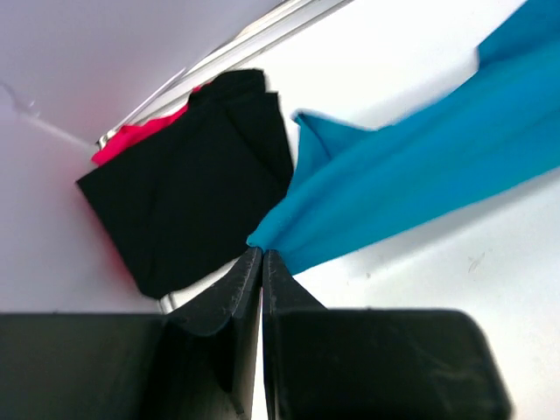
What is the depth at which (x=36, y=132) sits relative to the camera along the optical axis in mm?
510

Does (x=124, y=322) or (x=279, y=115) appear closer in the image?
(x=124, y=322)

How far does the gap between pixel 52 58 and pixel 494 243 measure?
0.61 m

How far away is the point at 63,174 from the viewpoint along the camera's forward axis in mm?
523

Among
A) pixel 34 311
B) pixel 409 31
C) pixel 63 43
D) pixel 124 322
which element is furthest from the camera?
pixel 409 31

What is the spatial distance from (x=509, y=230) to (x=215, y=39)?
1.630ft

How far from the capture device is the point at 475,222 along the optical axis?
426mm

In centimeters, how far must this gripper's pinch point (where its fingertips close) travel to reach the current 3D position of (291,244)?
1.9

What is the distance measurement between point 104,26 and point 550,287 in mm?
633

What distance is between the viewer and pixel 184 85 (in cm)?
56.4

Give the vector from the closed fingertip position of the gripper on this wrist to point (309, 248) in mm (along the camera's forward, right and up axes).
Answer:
(19, 22, 1)

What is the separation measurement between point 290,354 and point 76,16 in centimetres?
50.8

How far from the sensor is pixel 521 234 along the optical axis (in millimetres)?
411

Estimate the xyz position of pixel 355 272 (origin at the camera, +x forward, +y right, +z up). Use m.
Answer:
(0.457, 0.106, -0.076)

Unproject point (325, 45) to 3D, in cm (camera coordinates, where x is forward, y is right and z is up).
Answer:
(50.9, 7.4, 25.5)

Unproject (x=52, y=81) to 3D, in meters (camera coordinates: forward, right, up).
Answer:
(0.468, -0.311, 0.186)

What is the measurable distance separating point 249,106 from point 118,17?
0.649 ft

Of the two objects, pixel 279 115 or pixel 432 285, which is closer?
pixel 432 285

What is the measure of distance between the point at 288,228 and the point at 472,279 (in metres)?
0.36

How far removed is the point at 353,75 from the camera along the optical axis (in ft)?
1.61

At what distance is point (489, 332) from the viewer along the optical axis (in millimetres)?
407

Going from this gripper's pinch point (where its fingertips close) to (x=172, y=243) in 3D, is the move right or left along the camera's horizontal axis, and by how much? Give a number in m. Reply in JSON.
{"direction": "left", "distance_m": 0.140}

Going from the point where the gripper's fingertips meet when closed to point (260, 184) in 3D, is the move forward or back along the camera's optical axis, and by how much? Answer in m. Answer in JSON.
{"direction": "forward", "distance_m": 0.314}

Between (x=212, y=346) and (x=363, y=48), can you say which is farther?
(x=363, y=48)

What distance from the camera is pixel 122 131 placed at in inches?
22.28

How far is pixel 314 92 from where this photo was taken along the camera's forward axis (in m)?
0.50

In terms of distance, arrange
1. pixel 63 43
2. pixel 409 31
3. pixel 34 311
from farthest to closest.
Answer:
1. pixel 409 31
2. pixel 63 43
3. pixel 34 311
